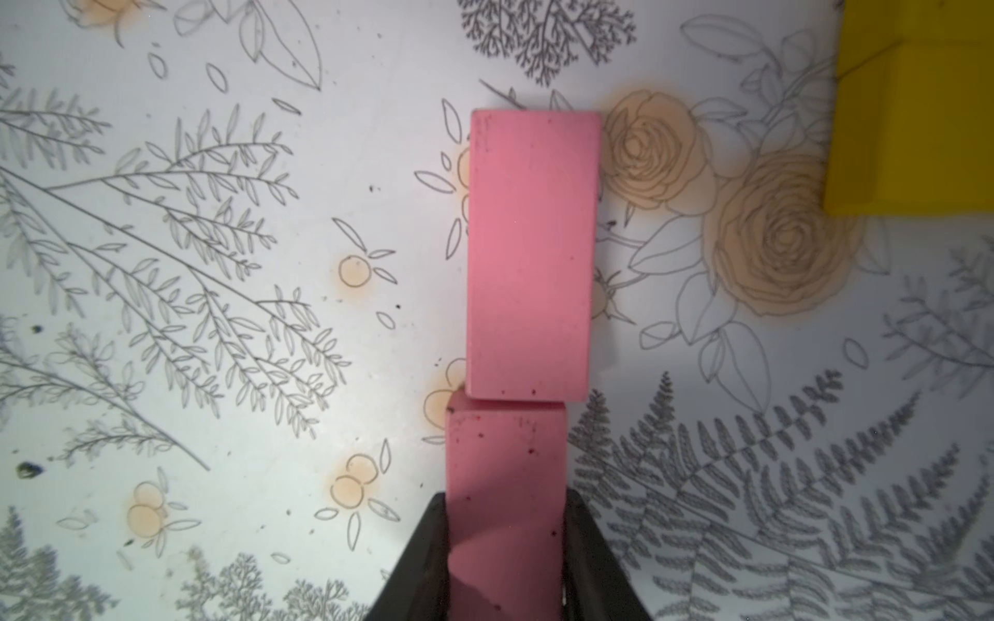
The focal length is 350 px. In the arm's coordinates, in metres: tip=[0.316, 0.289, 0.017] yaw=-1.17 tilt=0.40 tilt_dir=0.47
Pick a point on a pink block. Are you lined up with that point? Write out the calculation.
Pink block: pixel (506, 473)
Where the gripper would land: (504, 511)
Offset right in the picture ≈ 0.000 m
Offset up in the picture ≈ 0.016 m
Picture right, in the arm's axes = (cos(yaw), sin(yaw)) = (cos(-1.17), sin(-1.17)) = (0.390, -0.921)
Picture up, in the arm's axes = (-sin(yaw), cos(yaw)) = (0.921, 0.390)
Move = offset right * picture right + offset up * picture up = 0.000 * (0.390, -0.921) + 0.016 * (0.921, 0.390) = (0.015, 0.006) m
New position = tip + move = (0.316, 0.289) + (0.015, 0.006) = (0.331, 0.295) m
Length of the move = sqrt(0.015^2 + 0.006^2) = 0.016 m
Lined up (within 0.02 m)? 0.016 < 0.02, so yes
